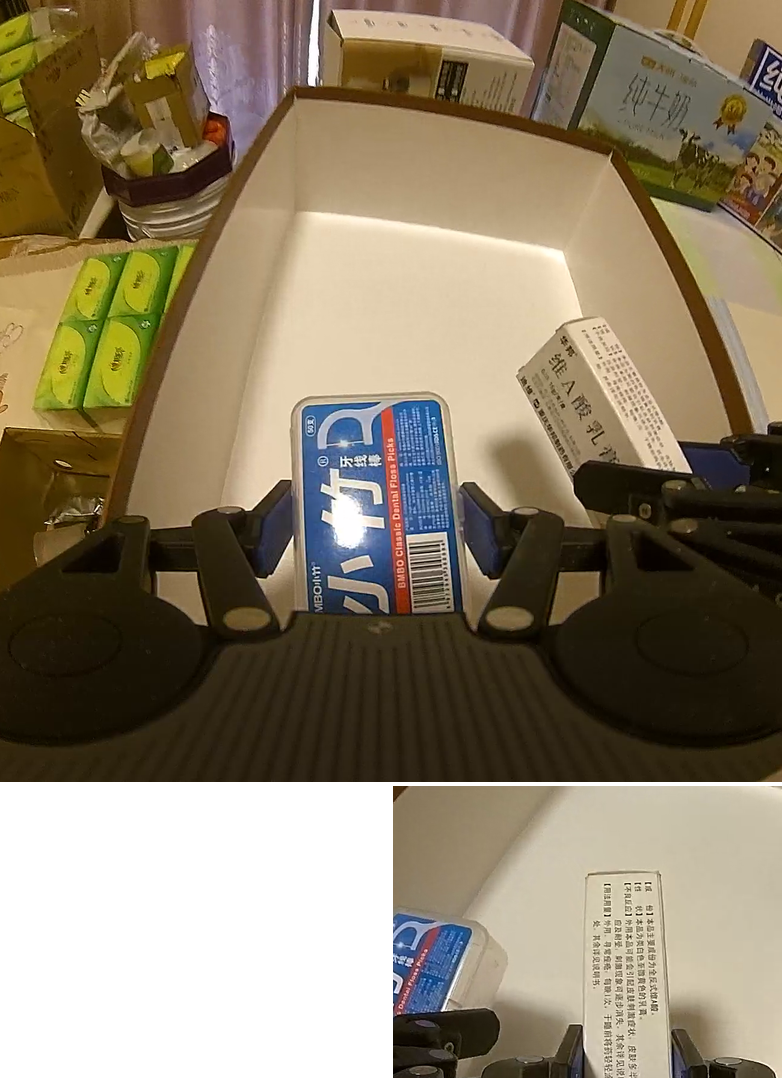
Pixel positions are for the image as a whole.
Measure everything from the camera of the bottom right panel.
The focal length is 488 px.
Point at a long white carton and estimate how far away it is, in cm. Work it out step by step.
Position in the image: (624, 966)
Opposite edges: (583, 1023), (669, 1021)
Span in pixels = √((669 − 583)² + (1023 − 1021)²) = 86 px
Real span ≈ 2.2 cm
Distance from the camera = focal length × real span ÷ span in pixels = 488 × 2.2 ÷ 86 = 12.5 cm
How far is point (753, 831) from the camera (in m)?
0.312
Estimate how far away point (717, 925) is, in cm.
28.1
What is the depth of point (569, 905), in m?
0.307
